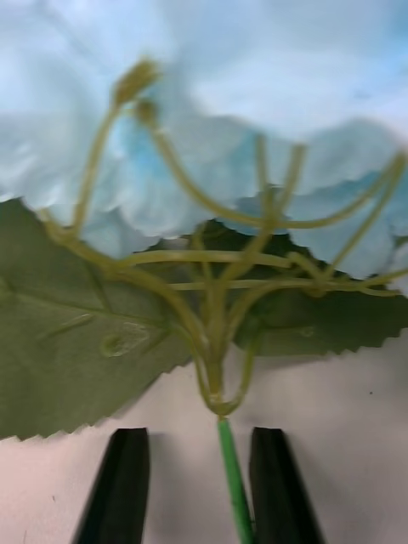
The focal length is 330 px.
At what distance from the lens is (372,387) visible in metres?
0.110

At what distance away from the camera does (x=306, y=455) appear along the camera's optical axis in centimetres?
10.8

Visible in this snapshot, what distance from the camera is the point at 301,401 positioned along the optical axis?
111 mm

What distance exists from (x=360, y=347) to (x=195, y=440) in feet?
0.213

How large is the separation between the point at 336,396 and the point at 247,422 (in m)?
0.031

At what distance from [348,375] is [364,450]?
0.94 inches

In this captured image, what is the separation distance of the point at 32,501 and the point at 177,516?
4.8 cm

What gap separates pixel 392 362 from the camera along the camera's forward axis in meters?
0.112

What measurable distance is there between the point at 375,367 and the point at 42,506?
0.394 ft

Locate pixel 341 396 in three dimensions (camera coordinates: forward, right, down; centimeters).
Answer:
(11.0, 4.6, 4.2)

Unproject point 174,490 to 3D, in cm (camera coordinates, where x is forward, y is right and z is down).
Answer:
(10.8, -0.9, 7.2)

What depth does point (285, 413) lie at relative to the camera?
0.110m

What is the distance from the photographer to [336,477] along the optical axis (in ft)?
0.349

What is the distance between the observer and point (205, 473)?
11.0 centimetres

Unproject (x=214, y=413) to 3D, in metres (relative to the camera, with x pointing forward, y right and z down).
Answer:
(0.113, 0.004, 0.048)

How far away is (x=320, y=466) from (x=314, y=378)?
2.7 centimetres

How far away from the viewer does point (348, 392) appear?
0.362 ft

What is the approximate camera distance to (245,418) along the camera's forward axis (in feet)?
0.367
